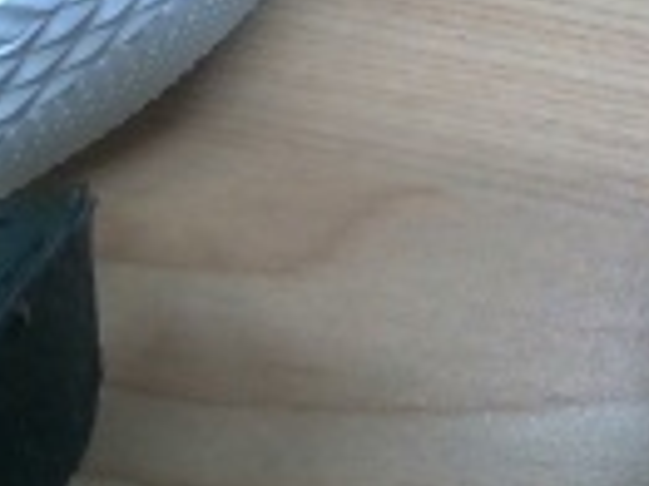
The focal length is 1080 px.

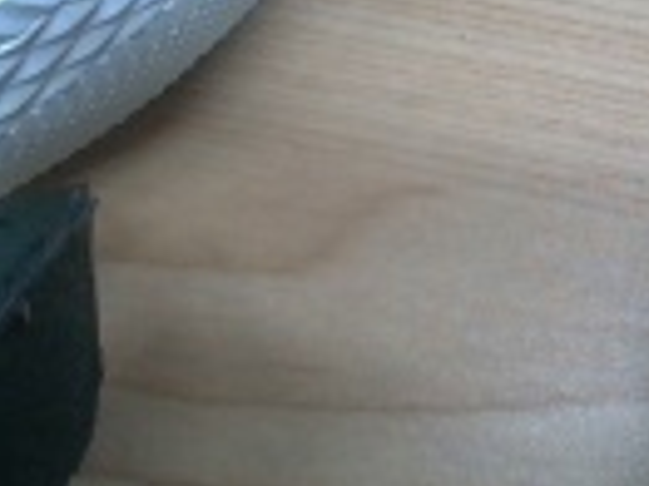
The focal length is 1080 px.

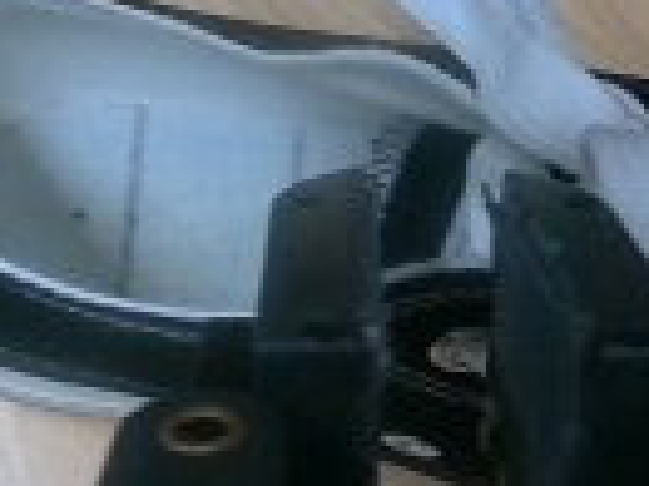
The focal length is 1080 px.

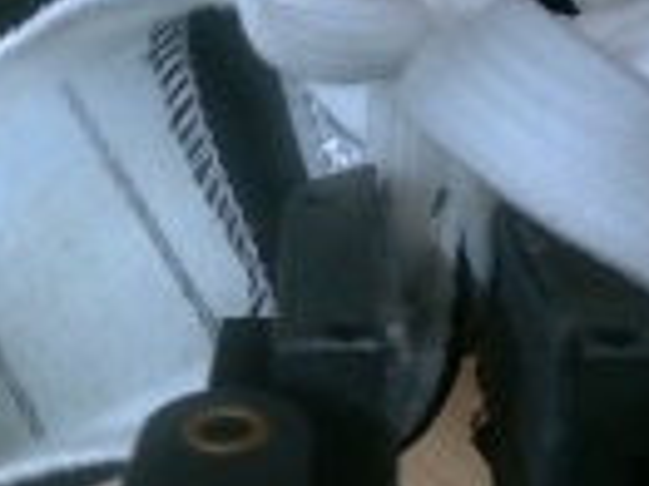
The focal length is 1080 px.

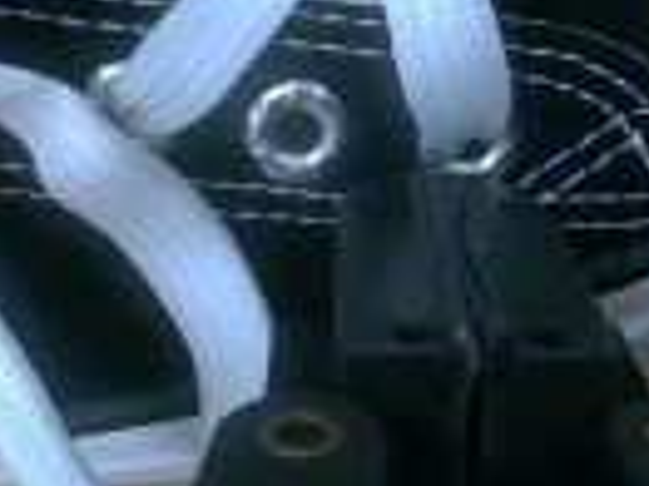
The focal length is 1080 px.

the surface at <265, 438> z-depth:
7.4 centimetres
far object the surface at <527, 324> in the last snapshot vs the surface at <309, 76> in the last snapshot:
the surface at <309, 76> in the last snapshot
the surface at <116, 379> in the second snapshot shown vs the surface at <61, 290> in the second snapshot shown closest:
the surface at <61, 290> in the second snapshot shown
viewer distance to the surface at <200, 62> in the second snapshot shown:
12.6 centimetres
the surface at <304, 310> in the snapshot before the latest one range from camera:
8.3 centimetres
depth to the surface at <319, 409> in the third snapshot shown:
7.8 centimetres
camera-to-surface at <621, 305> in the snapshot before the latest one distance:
8.2 centimetres
